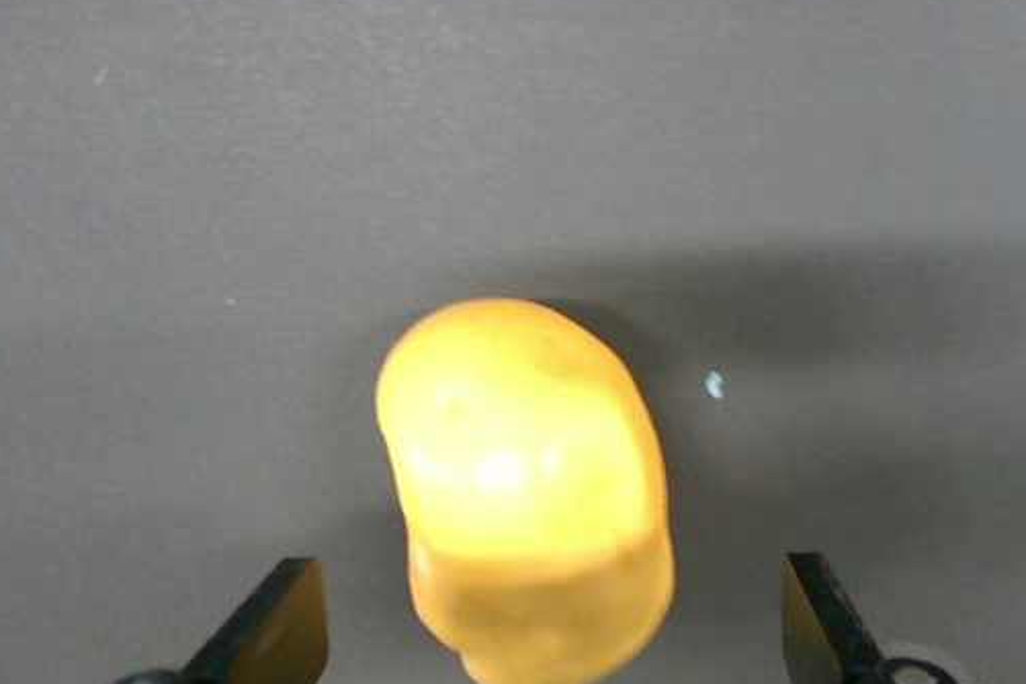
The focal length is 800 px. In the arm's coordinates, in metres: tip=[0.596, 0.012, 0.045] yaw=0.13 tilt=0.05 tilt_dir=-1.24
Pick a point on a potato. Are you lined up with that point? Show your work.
Potato: pixel (527, 496)
Going straight down, the gripper lands at: (556, 607)
Gap right in the image ≈ -0.006 m
Gap up in the image ≈ 0.025 m
Image right, in the arm's axes = (cos(yaw), sin(yaw)) = (cos(0.13), sin(0.13)) = (0.992, 0.130)
Image up, in the arm's axes = (-sin(yaw), cos(yaw)) = (-0.130, 0.992)
Move = gap right × image right + gap up × image up = -0.006 × (0.992, 0.130) + 0.025 × (-0.130, 0.992) = (-0.009, 0.024) m
Target = tip + move = (0.596, 0.012) + (-0.009, 0.024) = (0.587, 0.036) m
Distance to move = √((-0.009)² + 0.024²) = 0.026 m
Lined up (within 0.02 m)? 0.026 ≥ 0.02, so no
